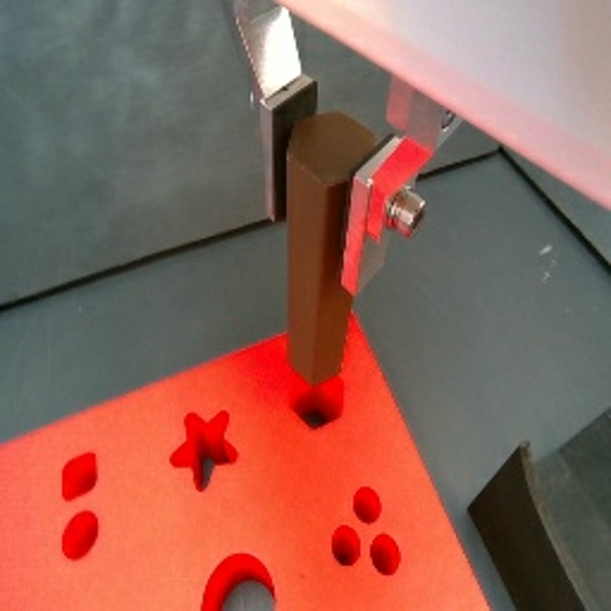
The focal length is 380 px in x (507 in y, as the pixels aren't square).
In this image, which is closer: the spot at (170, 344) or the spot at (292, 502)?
Should be the spot at (292, 502).
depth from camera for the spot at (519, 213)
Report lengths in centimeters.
It's roughly 39.6 centimeters from the lens.
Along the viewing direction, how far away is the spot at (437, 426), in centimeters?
It's roughly 27.7 centimeters from the lens.
